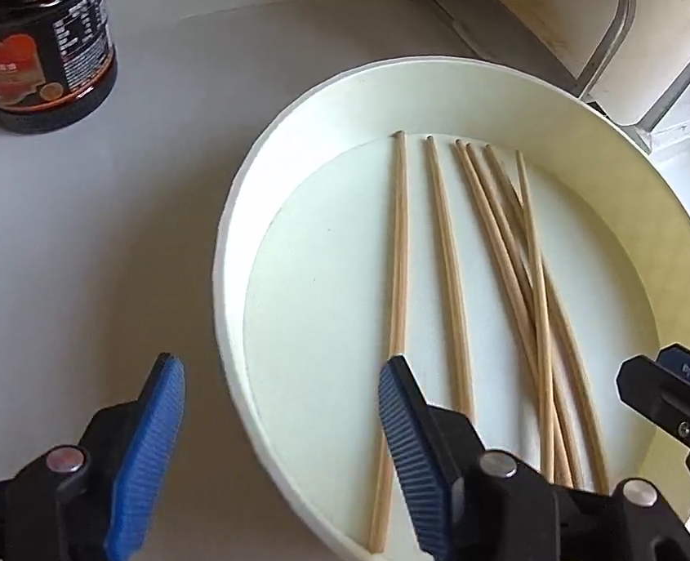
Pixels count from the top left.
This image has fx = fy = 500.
depth of the point at column 327, row 345
Reply in plain English. -> I'd say 9.4 inches.
please estimate depth for the point at column 379, row 234
Reply in plain English. -> The point at column 379, row 234 sits about 10.7 inches away.
Report the depth value at the point at column 55, row 333. Reply in plain English. -> Looks like 9.2 inches.
Find the depth of the point at column 68, row 507. Reply in plain English. -> 2.6 inches, roughly.
the depth at the point at column 281, row 528? Reply in plain English. -> It's about 8.7 inches away.
